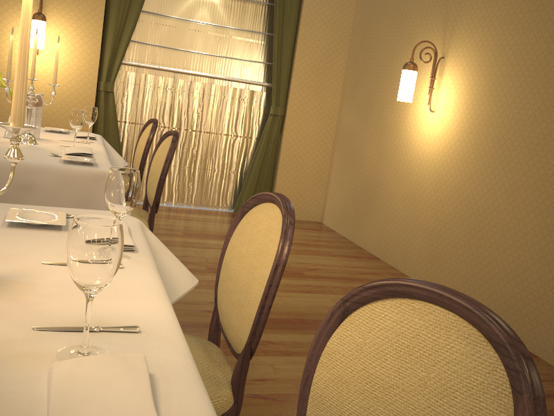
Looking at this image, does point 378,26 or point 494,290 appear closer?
point 494,290

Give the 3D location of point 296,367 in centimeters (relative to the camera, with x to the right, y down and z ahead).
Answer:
(9, 74, 288)

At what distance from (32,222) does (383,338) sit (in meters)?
1.08

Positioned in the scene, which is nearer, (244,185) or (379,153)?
(379,153)

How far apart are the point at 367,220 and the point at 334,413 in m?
4.53

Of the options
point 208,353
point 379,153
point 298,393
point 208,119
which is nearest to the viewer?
point 208,353

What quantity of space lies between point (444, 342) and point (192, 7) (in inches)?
214

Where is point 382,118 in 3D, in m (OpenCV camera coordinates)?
(0.93, -0.79, 5.43)

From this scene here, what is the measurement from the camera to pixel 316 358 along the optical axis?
112 centimetres

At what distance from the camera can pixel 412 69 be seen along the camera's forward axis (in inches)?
177

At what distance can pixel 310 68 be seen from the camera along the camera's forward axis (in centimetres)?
611

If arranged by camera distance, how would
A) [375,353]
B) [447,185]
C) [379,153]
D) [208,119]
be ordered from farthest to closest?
[208,119] > [379,153] > [447,185] > [375,353]

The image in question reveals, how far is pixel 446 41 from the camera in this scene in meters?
4.61

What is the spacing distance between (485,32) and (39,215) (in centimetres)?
341

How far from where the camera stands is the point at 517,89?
385cm

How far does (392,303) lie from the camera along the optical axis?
1056 millimetres

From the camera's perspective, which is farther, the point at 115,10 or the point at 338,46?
the point at 338,46

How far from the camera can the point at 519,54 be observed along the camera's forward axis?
385 cm

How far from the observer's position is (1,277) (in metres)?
1.29

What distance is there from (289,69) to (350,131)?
86cm

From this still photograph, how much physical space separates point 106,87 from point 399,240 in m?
2.94

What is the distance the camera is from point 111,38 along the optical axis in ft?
18.0

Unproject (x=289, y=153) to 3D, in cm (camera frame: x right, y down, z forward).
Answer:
(13, -55, 624)
